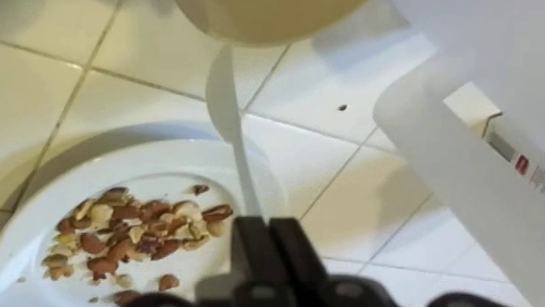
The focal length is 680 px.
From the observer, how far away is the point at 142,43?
0.365 m

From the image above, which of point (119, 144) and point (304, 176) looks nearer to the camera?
point (119, 144)

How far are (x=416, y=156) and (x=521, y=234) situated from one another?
57 mm

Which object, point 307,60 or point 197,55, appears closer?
point 197,55

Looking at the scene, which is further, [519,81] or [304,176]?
[304,176]

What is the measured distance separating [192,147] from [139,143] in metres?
0.036

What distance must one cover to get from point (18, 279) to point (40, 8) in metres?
0.185

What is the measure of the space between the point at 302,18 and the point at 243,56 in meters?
0.075

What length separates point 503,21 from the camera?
34.0cm

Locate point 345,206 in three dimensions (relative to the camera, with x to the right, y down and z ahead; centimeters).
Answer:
(5.6, 4.3, 55.6)

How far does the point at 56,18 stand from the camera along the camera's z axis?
0.331m

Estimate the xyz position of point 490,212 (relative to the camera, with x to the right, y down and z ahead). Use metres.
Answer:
(0.089, 0.025, 0.304)

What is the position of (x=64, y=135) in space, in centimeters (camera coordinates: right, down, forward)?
(-12.1, -1.1, 38.1)

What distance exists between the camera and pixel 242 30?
0.318m

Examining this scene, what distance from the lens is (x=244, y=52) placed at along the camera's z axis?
1.319 ft

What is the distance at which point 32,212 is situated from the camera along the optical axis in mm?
377

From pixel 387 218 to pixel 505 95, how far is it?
278 millimetres

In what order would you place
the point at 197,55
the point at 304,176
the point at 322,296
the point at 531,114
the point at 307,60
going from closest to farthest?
the point at 322,296, the point at 531,114, the point at 197,55, the point at 307,60, the point at 304,176

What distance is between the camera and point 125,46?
0.361 m

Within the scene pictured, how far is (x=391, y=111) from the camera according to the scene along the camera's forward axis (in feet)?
1.130

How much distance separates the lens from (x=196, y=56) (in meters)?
0.387

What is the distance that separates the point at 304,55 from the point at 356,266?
267 mm

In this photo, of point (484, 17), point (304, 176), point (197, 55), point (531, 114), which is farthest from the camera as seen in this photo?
point (304, 176)
